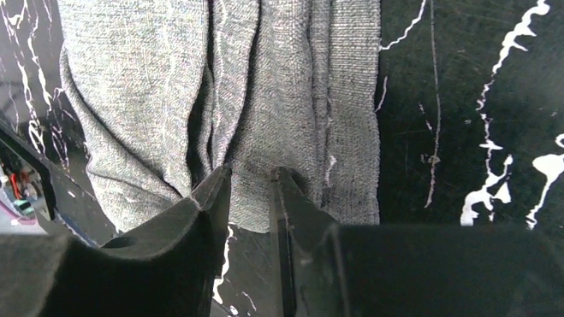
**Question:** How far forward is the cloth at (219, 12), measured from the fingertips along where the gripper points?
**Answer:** Approx. 4.5 centimeters.

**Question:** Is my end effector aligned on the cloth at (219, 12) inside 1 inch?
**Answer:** Nope.

